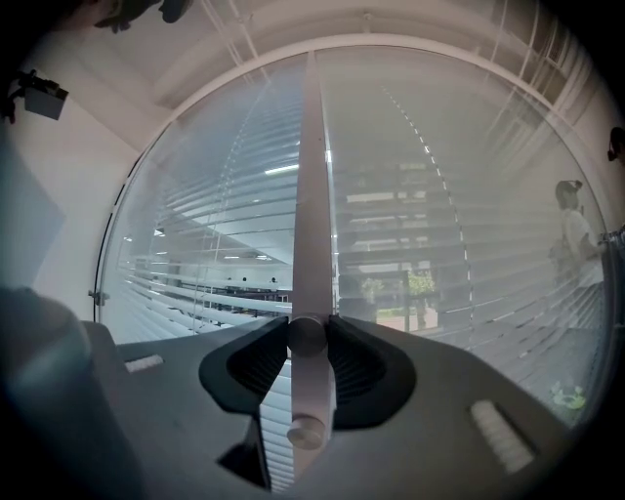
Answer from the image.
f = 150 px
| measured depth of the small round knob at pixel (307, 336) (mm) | 114 |
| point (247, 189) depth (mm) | 220 |
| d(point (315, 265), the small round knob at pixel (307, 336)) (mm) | 63 |
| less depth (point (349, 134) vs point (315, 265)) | point (315, 265) |
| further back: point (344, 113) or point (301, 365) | point (344, 113) |
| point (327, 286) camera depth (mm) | 130 |
